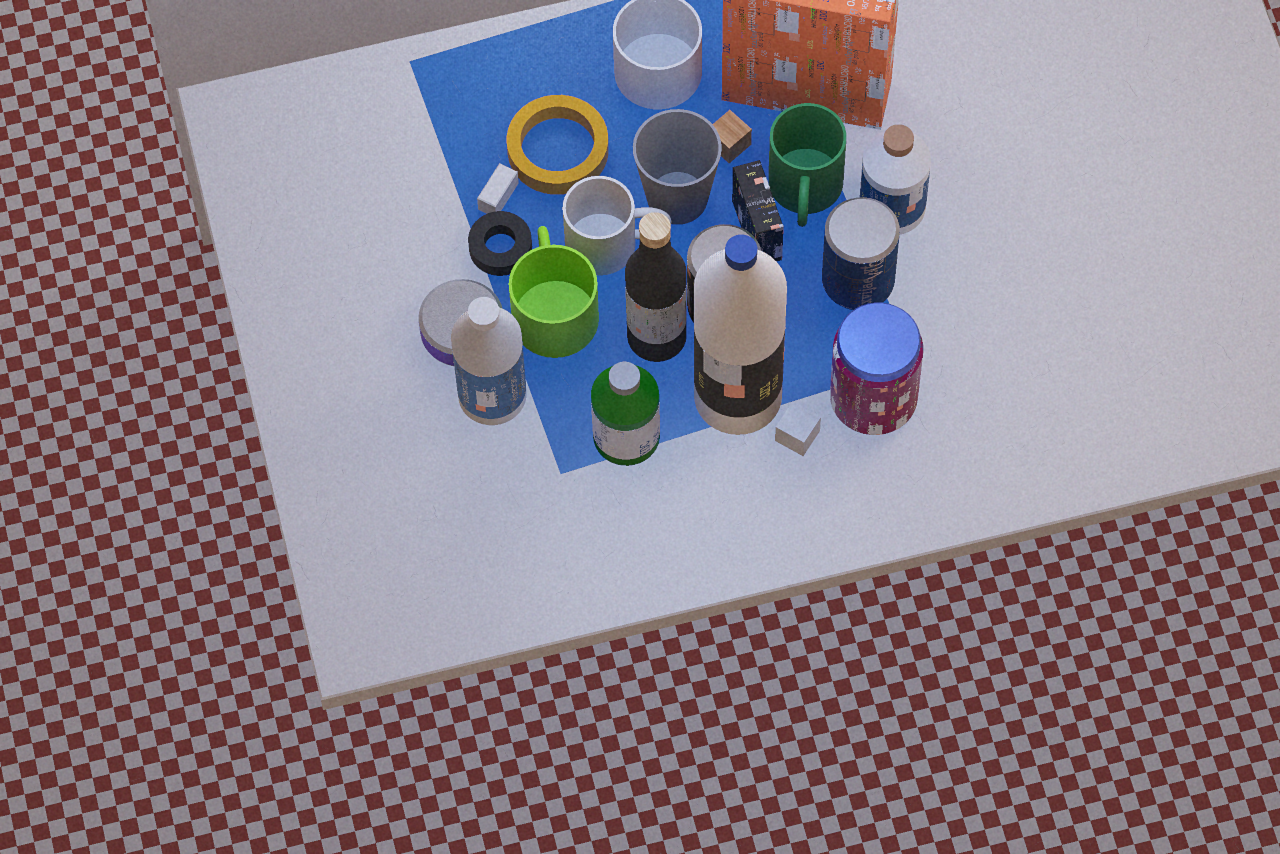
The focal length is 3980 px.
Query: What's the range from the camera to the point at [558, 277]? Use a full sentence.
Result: Looking through the camera, the point at [558, 277] is about 4.02 m away.
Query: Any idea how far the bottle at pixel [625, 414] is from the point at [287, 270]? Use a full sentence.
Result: Taking depth into account, the bottle at pixel [625, 414] and the point at [287, 270] are 0.42 m apart.
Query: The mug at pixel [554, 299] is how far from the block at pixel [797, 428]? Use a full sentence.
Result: The 3D distance between the block at pixel [797, 428] and the mug at pixel [554, 299] comes to 0.29 m.
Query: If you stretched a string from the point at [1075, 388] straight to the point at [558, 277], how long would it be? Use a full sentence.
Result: Measured in 3D, the distance from the point at [1075, 388] to the point at [558, 277] is 0.53 m.
